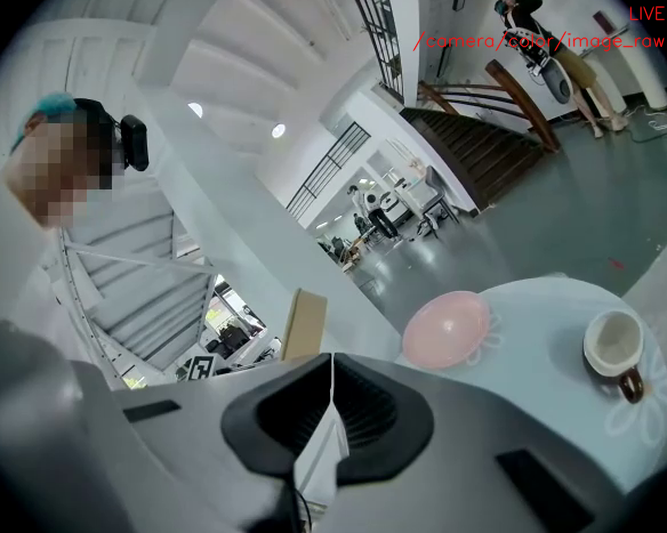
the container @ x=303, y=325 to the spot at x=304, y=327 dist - 3 millimetres
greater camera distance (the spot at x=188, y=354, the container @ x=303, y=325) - The spot at x=188, y=354
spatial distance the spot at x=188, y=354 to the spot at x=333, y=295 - 2074 millimetres
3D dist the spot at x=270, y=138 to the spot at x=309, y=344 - 6791 millimetres
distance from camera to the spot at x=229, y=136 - 3820 millimetres
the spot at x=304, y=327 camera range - 200 millimetres
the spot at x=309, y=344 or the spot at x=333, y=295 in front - The spot at x=309, y=344
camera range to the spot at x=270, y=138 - 4871 millimetres
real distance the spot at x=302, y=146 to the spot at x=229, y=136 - 2538 millimetres
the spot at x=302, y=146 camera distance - 5461 millimetres
